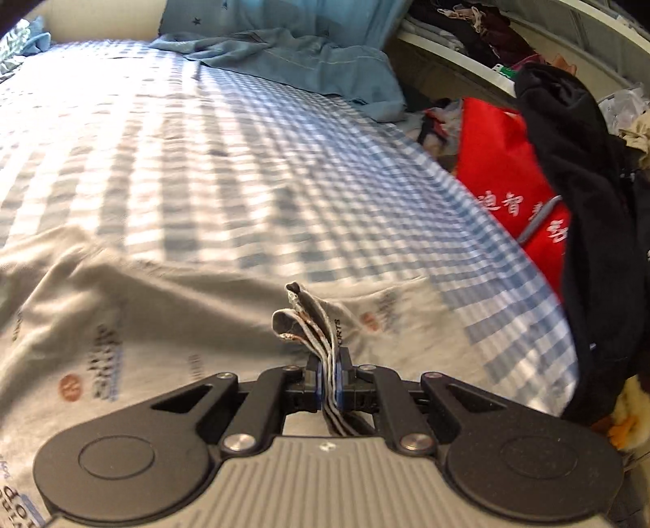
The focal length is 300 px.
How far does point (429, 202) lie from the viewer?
21.47 inches

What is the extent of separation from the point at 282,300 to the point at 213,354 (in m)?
0.06

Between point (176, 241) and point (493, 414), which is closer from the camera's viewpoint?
point (493, 414)

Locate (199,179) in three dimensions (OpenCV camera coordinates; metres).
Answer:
(-0.144, -0.113, 0.301)

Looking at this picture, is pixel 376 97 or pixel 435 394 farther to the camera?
pixel 376 97

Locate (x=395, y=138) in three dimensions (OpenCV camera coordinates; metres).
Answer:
(0.184, -0.398, 0.762)

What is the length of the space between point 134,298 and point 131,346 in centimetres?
3.0

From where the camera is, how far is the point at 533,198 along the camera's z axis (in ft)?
1.61

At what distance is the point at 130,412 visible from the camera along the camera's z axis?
6.1 cm

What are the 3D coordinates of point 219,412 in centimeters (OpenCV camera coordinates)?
(-3.1, 3.7, 7.4)

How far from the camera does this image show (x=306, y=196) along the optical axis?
1.192ft

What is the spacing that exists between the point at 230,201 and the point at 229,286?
0.452 ft

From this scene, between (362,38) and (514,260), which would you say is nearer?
(514,260)

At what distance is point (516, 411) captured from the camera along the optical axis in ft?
0.21

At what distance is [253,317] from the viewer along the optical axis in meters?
0.20

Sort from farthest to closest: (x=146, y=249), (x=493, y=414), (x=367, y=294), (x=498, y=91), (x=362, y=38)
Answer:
(x=362, y=38)
(x=498, y=91)
(x=367, y=294)
(x=146, y=249)
(x=493, y=414)

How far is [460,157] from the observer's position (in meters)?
0.65

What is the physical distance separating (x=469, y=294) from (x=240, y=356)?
320mm

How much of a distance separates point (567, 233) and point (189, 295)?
572 mm

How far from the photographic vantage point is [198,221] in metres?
0.26

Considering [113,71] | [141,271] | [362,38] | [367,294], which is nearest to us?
[141,271]

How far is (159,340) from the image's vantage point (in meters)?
0.17

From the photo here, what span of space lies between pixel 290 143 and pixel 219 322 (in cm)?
37.1
